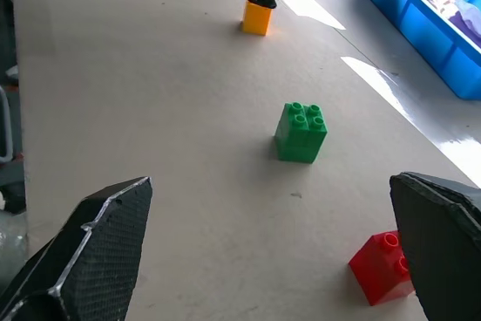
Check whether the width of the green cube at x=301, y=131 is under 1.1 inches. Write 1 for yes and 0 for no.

0

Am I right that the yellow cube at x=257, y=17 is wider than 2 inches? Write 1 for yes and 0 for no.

0

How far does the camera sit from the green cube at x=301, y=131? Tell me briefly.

Looks like 10.5 inches.

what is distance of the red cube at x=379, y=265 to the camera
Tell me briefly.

Depth: 8.0 inches.

